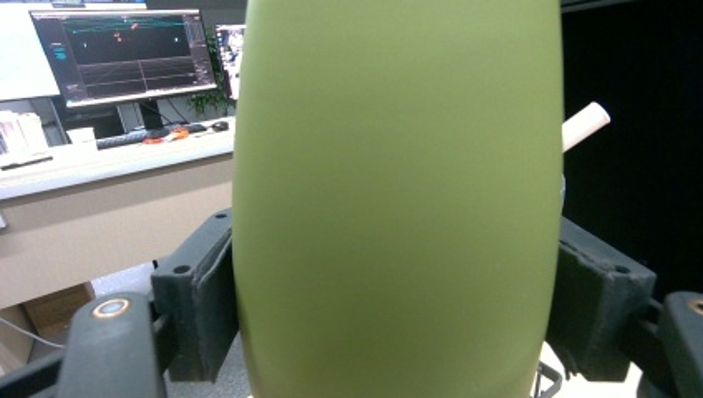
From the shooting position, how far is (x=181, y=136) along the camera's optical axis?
56.03 inches

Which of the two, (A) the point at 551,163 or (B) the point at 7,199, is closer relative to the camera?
(A) the point at 551,163

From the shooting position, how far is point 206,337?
7.2cm

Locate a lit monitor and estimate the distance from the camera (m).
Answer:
(130, 53), 1.484 m

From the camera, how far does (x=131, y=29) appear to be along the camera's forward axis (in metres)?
1.463

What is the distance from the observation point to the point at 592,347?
7.1 centimetres

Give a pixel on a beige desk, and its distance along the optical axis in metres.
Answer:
(108,199), 1.241 metres

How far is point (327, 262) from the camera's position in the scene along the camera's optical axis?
59 mm

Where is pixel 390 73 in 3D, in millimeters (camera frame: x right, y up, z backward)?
(6, 18, -52)

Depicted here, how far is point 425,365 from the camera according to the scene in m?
0.062

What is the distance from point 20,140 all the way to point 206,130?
619 mm

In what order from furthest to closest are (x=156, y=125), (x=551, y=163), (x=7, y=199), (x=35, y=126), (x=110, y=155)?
(x=156, y=125)
(x=35, y=126)
(x=110, y=155)
(x=7, y=199)
(x=551, y=163)

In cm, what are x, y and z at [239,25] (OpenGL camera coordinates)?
(-51.9, 80.5, -166.1)

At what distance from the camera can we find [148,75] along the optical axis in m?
1.540

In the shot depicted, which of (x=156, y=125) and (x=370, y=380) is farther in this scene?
(x=156, y=125)

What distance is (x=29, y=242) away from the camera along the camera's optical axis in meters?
1.155

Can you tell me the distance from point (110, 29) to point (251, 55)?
5.860ft

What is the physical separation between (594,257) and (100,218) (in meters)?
1.495

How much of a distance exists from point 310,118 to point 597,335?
0.226 ft
